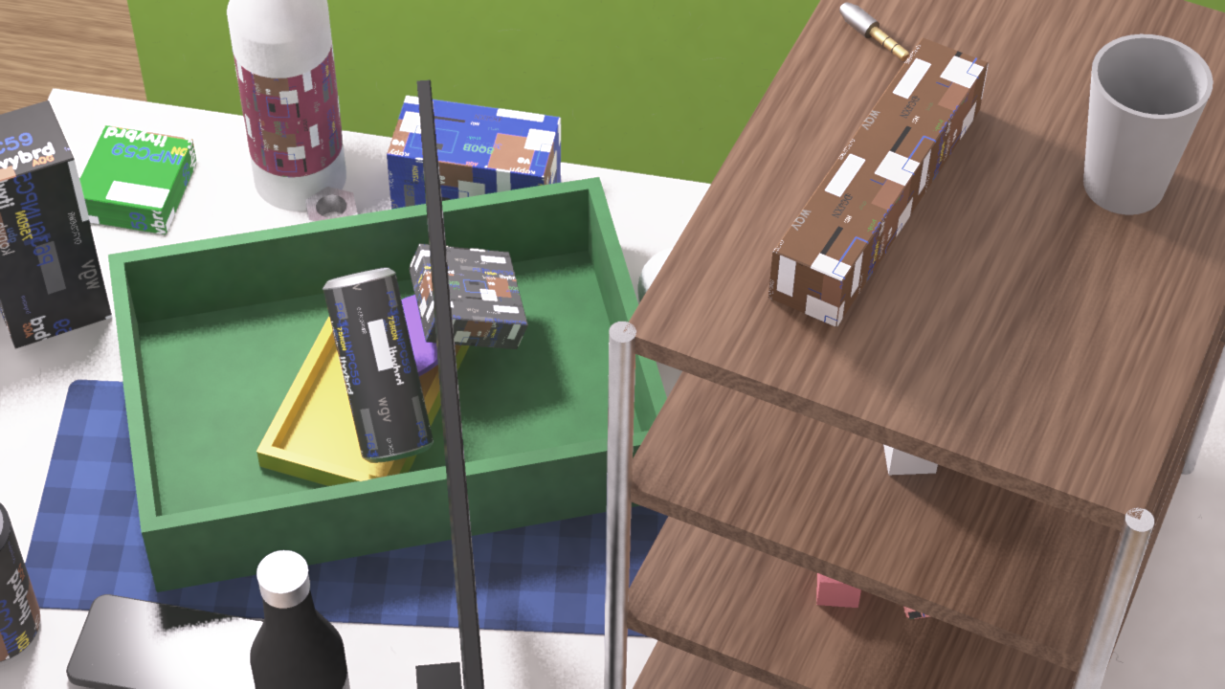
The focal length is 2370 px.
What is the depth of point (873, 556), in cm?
135.8
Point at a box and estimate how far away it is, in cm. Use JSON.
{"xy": [137, 178], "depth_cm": 189.8}
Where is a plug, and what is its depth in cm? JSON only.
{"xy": [870, 29], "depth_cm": 142.1}
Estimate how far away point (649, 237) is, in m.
1.903
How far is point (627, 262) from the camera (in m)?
1.886
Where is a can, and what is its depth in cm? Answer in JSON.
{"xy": [378, 366], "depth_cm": 168.1}
